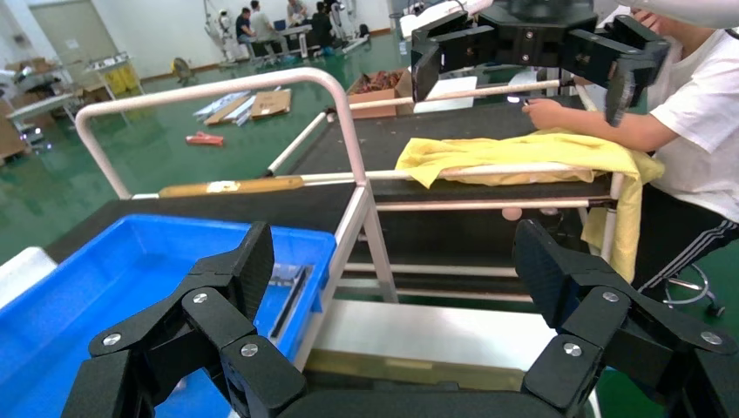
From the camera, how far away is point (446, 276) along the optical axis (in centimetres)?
139.2

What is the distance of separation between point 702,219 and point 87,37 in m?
7.658

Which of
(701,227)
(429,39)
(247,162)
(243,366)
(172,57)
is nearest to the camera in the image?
(243,366)

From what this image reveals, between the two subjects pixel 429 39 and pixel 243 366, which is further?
pixel 429 39

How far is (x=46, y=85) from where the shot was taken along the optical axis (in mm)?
5500

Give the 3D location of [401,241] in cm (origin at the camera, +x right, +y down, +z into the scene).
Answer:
(12.5, 11.4, 154.2)

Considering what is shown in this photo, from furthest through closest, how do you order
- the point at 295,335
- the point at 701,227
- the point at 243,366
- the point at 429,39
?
1. the point at 701,227
2. the point at 295,335
3. the point at 429,39
4. the point at 243,366

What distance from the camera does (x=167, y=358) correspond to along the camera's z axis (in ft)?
0.322

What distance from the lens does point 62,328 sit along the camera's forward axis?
0.500 m

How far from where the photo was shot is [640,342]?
0.096m

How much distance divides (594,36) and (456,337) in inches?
22.71

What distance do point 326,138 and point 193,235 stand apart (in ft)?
3.614

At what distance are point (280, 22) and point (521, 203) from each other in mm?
6067

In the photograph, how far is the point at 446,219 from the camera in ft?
5.188

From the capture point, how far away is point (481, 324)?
2.369 feet

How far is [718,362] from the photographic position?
83 millimetres

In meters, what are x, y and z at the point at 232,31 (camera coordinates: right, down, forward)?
(-2.248, -2.964, 6.132)

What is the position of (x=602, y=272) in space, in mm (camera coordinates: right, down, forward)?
(72, 18, 117)

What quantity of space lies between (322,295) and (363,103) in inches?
53.32

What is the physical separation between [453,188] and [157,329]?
106.6cm

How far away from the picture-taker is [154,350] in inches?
3.74

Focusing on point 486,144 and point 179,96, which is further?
point 486,144

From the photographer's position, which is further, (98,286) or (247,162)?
(247,162)
